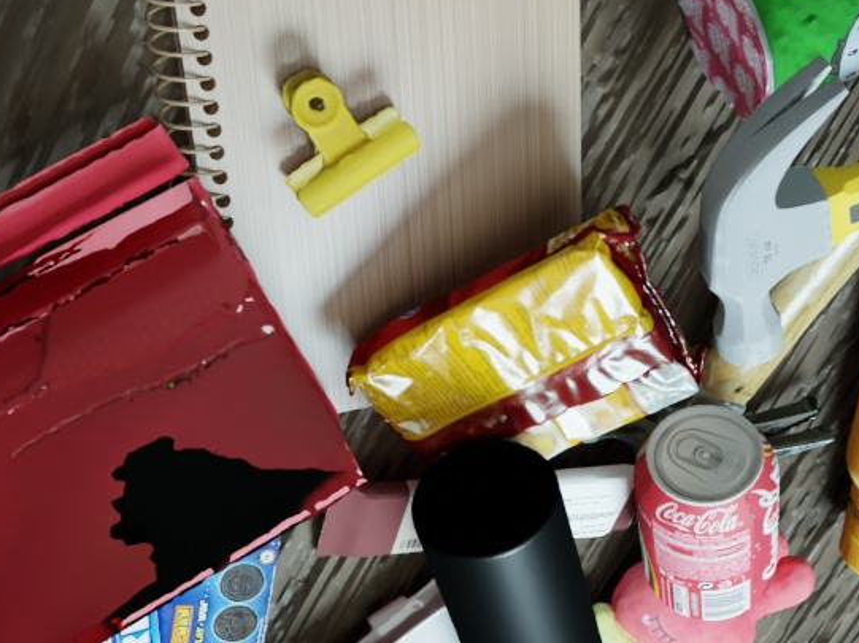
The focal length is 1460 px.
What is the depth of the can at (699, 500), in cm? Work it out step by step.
Edge pixels: (708, 404), (708, 621)
Physical size ≈ 10.0 cm
Apparent size = 621 - 404 = 217 px
Distance = focal length * physical size / apparent size = 1460 * 10.0 / 217 = 67.3 cm
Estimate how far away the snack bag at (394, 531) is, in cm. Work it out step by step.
Edge pixels: (322, 525), (630, 498)
Physical size ≈ 14.4 cm
Apparent size = sqrt((630 - 322)^2 + (525 - 498)^2) = 309 px
Distance = focal length * physical size / apparent size = 1460 * 14.4 / 309 = 68.0 cm
